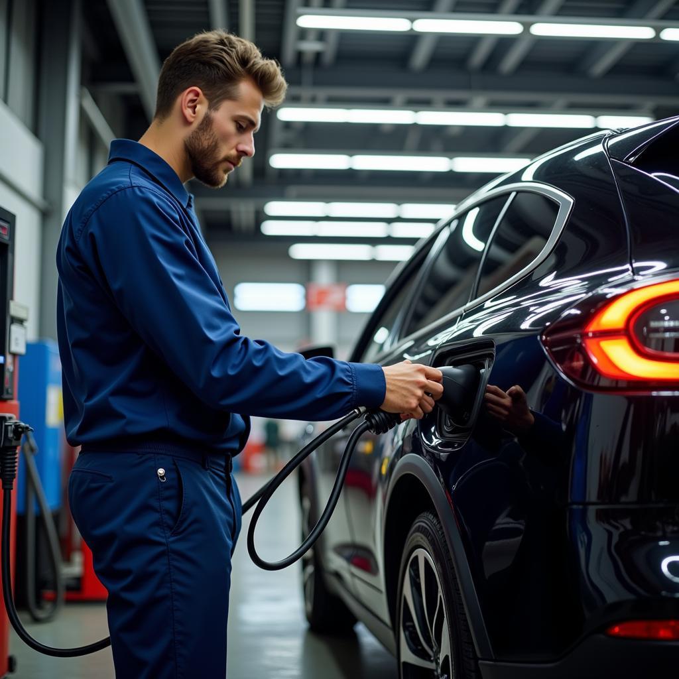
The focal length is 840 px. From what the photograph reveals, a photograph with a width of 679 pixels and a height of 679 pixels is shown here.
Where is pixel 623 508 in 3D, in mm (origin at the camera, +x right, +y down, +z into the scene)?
(476, 284, 1401)

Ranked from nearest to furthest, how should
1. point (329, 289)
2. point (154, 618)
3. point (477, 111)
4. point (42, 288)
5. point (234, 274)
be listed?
point (154, 618) → point (42, 288) → point (477, 111) → point (329, 289) → point (234, 274)

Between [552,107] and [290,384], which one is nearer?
[290,384]

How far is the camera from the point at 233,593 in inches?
209

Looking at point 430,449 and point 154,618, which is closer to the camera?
point 154,618

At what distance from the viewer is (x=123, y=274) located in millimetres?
1562

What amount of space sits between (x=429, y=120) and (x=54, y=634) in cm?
714

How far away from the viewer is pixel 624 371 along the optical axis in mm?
1443

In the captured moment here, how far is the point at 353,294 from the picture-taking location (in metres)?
22.4

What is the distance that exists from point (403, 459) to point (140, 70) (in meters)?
8.00

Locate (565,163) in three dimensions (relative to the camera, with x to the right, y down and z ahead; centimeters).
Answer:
(53, -41, 195)

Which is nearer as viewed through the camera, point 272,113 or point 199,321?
point 199,321

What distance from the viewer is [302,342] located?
13953mm

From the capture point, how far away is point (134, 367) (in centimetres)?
161

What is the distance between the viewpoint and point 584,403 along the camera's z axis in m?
1.46

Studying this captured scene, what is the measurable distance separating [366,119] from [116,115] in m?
4.59

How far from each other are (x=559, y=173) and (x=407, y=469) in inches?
31.7

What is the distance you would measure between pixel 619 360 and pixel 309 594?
301cm

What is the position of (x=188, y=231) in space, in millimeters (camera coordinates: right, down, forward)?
(-316, -225, 1749)

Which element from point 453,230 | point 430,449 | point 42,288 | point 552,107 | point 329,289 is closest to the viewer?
point 430,449

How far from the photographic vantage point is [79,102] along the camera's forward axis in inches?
368

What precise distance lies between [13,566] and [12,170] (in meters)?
4.10

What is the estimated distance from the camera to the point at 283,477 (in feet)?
6.38
